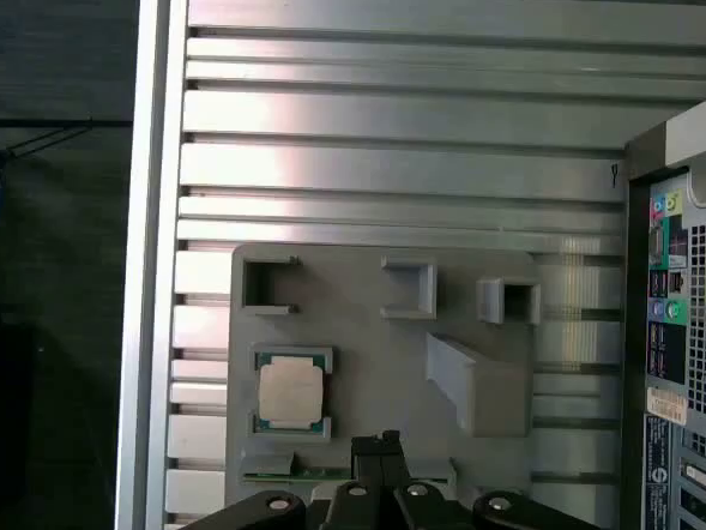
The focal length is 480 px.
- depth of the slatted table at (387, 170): 351 millimeters
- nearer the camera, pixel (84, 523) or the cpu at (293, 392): The cpu at (293, 392)
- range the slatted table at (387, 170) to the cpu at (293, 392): 172 millimeters
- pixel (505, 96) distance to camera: 355 millimeters
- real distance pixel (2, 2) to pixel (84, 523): 1370 millimeters
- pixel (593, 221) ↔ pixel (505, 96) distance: 113 millimeters
